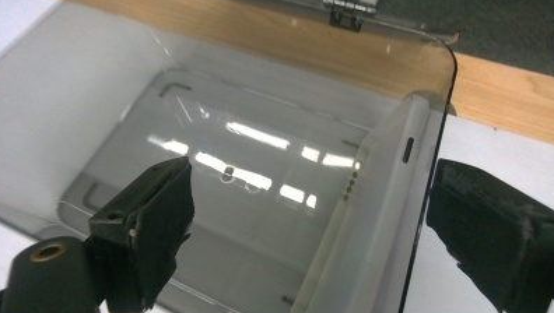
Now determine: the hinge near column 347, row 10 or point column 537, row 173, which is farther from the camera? point column 537, row 173
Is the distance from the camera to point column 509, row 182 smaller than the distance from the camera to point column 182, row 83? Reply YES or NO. YES.
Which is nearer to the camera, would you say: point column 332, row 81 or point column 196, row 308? point column 196, row 308
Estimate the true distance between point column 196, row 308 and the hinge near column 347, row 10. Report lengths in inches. 8.1
